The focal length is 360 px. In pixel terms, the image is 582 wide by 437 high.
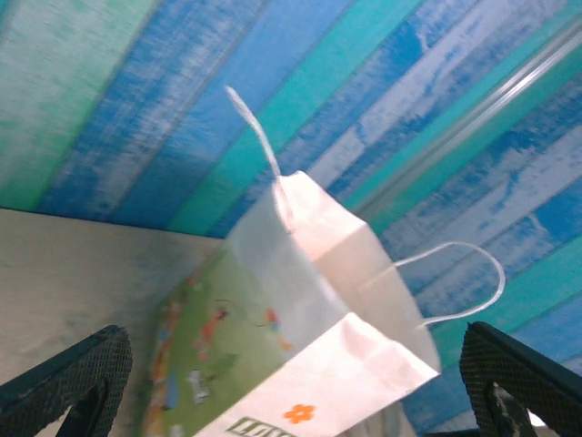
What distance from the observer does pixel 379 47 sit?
521mm

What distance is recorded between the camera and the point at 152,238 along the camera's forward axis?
538 mm

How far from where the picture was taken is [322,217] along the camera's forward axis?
1.323 ft

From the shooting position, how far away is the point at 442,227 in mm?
794

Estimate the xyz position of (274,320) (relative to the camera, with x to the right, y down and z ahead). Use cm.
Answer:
(-1.3, 7.4, 25.9)

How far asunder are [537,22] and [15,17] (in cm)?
79.2

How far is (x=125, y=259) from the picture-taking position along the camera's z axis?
475 millimetres

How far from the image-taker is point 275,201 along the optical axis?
29.8 cm

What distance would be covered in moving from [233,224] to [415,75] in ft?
1.392

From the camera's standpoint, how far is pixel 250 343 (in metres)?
0.268

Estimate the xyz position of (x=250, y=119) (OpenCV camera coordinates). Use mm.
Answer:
(-61, -143, 513)

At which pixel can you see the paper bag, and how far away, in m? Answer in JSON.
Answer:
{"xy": [309, 328], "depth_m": 0.244}

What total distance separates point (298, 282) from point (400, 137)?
580 millimetres

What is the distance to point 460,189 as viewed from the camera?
785mm

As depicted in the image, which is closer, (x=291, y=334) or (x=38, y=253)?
(x=291, y=334)

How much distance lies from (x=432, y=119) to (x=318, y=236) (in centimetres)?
47.0

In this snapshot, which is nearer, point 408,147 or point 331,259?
point 331,259

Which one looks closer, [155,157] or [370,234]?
[370,234]

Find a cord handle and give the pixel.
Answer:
[455, 283]
